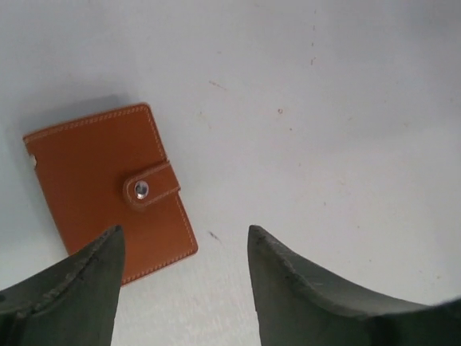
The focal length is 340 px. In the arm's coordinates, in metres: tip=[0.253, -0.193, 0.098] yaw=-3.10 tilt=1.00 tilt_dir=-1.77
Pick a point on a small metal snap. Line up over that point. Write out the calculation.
Small metal snap: at (141, 187)
Spot straight below the gripper: (147, 229)
Offset right in the picture ≈ -0.006 m
Offset up in the picture ≈ 0.025 m
Picture right, in the arm's axes = (cos(yaw), sin(yaw)) = (cos(-3.10), sin(-3.10)) = (-0.999, -0.042)
Picture up, in the arm's axes = (-sin(yaw), cos(yaw)) = (0.042, -0.999)
Move = offset right × picture right + offset up × picture up = -0.006 × (-0.999, -0.042) + 0.025 × (0.042, -0.999) = (0.007, -0.025) m
New position = tip + move = (0.253, -0.193) + (0.007, -0.025) = (0.260, -0.218) m
Length of the move = √(0.007² + (-0.025)²) = 0.026 m
Lined up before the move (within 0.02 m)? 0.026 ≥ 0.02, so no
